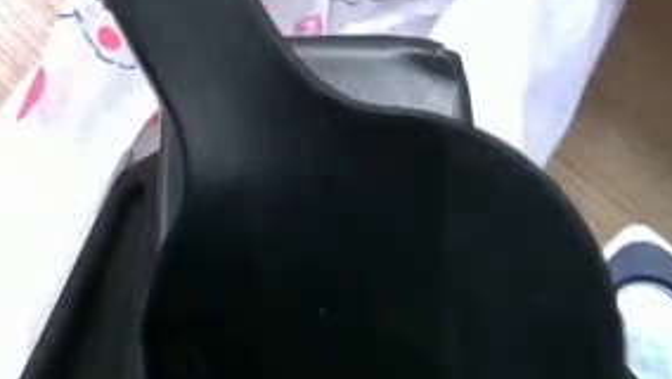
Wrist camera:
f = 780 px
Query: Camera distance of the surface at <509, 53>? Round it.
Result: 30 cm
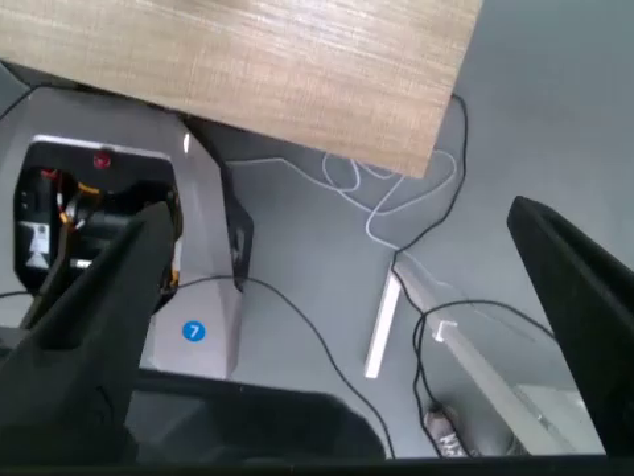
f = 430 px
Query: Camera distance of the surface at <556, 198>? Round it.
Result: 114 cm
